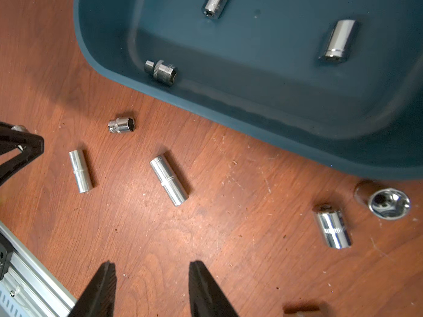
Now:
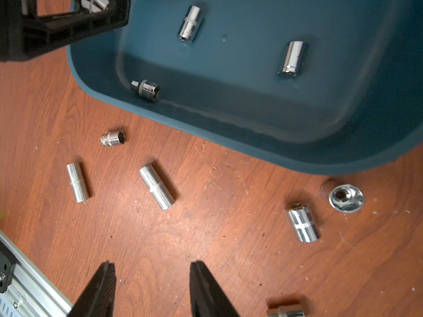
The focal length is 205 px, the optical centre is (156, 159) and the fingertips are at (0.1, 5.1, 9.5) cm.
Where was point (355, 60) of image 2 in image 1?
[414, 46]
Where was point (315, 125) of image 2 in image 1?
[356, 120]
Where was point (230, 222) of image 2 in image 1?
[248, 222]
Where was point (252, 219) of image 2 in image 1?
[273, 220]
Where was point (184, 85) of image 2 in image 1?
[206, 67]
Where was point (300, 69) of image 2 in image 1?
[347, 54]
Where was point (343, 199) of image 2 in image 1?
[382, 203]
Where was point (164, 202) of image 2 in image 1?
[176, 197]
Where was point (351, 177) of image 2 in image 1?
[396, 181]
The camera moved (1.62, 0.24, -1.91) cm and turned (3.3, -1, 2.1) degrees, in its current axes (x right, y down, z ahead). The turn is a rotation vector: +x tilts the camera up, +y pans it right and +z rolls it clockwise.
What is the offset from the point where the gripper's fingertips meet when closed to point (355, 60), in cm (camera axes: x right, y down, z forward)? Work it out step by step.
In image 1: (414, 46)
Lens distortion: small
Without the rotation = (414, 46) rotated by (-3.3, 1, -2.1) degrees = (411, 49)
Parallax in x = 411 − 355 = 56 px
Pixels from centre = 411 − 156 = 255 px
Depth = (focal length × move right − pixels from centre × move ahead) / parallax = (205 × 1.62 − 255 × (-1.91)) / 56 = (332.1 − (-487.05)) / 56 = 819.15 / 56 = 14.6 cm
Right of the camera ≈ 14.3 cm
Down from the camera ≈ -6.6 cm
From the fingertips = (right, down, depth) − fingertips = (14.3, -6.6, 14.6) − (0.1, 5.1, 9.5) = (14.2, -11.7, 5.1) cm
Would the fingertips close on that exact spot? no
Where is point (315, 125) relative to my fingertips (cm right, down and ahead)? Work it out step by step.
In image 1: (356, 120)
Lens distortion: small
Without the rotation = (356, 120) rotated by (-3.3, 1, -2.1) degrees = (360, 124)
Parallax in x = 360 − 315 = 45 px
Pixels from centre = 360 − 156 = 204 px
Depth = (focal length × move right − pixels from centre × move ahead) / parallax = (205 × 1.62 − 204 × (-1.91)) / 45 = (332.1 − (-389.64)) / 45 = 721.74 / 45 = 16.0 cm
Right of the camera ≈ 12.5 cm
Down from the camera ≈ -2.5 cm
From the fingertips = (right, down, depth) − fingertips = (12.5, -2.5, 16.0) − (0.1, 5.1, 9.5) = (12.4, -7.6, 6.5) cm
Would the fingertips close on that exact spot? no
